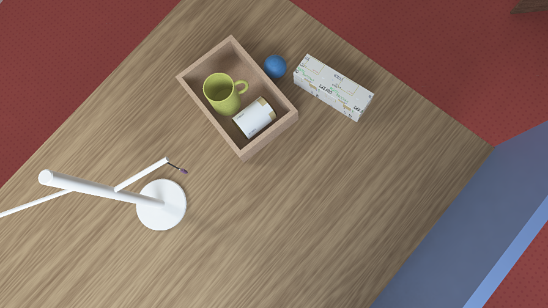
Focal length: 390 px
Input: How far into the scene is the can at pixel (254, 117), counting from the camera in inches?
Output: It's roughly 41.1 inches from the lens.
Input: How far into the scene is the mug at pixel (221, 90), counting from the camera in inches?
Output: It's roughly 44.9 inches from the lens.
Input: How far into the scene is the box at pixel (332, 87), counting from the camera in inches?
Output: It's roughly 41.1 inches from the lens.
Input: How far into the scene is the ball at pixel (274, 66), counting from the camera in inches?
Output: It's roughly 42.6 inches from the lens.
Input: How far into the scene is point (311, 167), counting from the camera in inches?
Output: It's roughly 42.4 inches from the lens.
